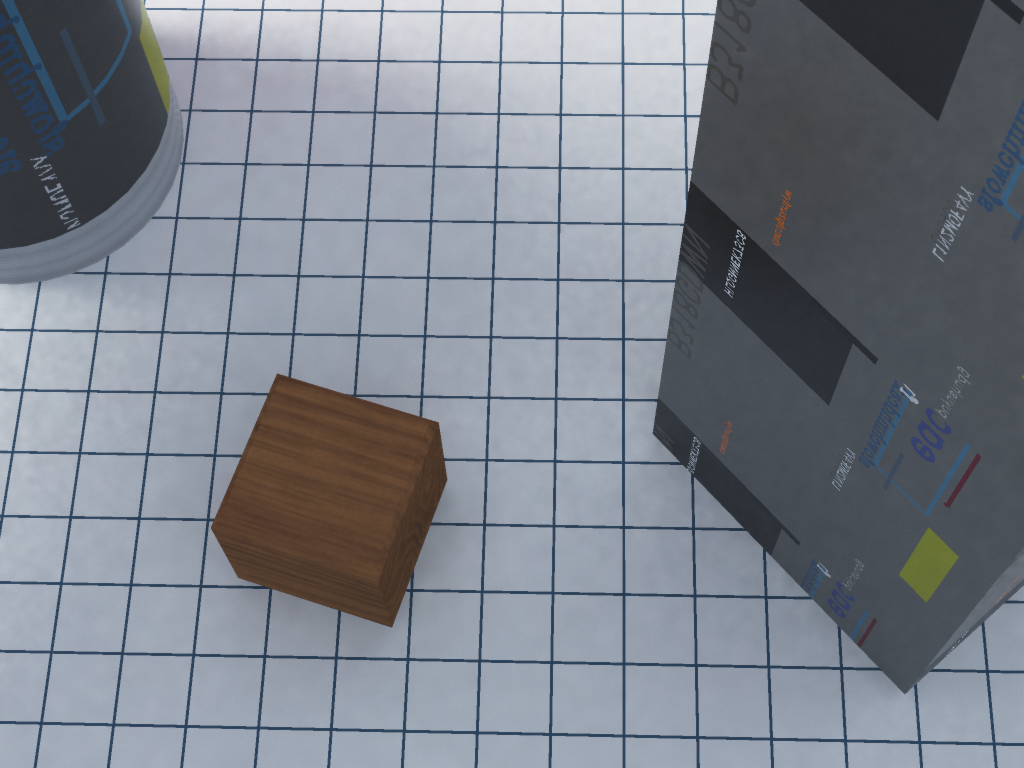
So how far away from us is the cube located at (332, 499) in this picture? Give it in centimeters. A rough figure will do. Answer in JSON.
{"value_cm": 29}
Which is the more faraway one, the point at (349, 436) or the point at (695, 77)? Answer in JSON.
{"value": "point at (695, 77)"}
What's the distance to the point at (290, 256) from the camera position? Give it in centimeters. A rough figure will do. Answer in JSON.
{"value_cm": 35}
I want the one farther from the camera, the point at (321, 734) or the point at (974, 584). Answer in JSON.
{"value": "point at (321, 734)"}
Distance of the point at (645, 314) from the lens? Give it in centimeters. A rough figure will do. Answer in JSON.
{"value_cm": 34}
